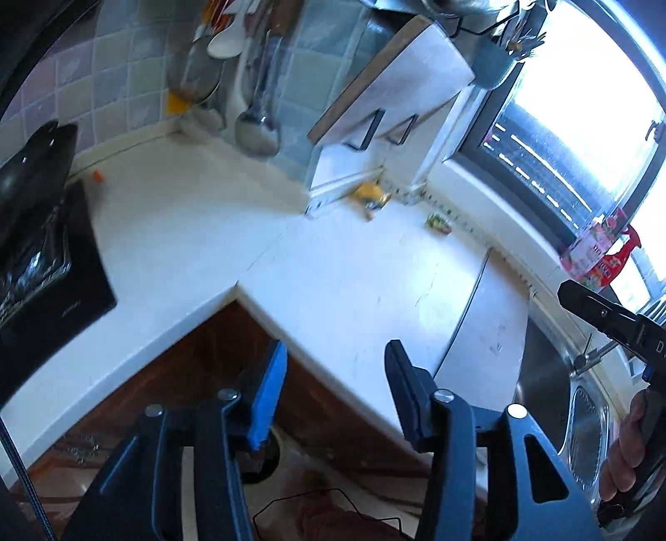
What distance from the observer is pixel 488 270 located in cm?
51.0

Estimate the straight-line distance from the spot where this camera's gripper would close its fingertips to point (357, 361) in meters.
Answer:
0.18

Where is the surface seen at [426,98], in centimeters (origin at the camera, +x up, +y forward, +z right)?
(30.6, 32.8, 15.8)

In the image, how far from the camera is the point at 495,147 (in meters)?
0.59

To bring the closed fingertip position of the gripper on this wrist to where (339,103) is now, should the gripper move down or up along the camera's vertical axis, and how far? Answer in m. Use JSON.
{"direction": "up", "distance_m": 0.246}

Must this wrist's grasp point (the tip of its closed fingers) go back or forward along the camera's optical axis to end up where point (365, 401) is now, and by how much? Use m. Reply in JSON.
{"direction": "forward", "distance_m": 0.138}

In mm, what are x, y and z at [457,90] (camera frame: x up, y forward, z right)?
(373, 353, 245)

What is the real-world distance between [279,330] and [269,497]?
0.80 m

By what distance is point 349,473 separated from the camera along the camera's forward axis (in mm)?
669

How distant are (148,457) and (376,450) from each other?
39.5 cm

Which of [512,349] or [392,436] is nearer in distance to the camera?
[392,436]

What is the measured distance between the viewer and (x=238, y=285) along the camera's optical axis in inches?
12.37

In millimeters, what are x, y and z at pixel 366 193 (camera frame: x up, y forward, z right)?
(178, 496, 70)

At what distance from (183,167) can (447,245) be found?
598mm

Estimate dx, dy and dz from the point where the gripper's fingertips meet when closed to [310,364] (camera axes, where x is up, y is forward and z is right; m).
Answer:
(-0.065, 0.165, -0.025)

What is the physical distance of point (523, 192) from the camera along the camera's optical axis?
58.2cm

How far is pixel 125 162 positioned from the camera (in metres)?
0.41

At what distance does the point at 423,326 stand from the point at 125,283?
42.3cm

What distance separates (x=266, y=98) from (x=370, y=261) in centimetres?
33.4

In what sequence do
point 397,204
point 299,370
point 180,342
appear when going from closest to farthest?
point 180,342 < point 299,370 < point 397,204

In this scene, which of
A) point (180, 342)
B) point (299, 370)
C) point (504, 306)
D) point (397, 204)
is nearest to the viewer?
point (180, 342)

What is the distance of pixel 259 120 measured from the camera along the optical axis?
1.200 ft

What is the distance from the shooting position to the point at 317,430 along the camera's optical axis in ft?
1.60

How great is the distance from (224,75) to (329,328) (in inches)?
18.08

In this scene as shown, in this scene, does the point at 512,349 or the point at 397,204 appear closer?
the point at 512,349

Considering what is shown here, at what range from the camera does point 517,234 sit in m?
0.54

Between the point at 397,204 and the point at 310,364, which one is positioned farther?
the point at 397,204
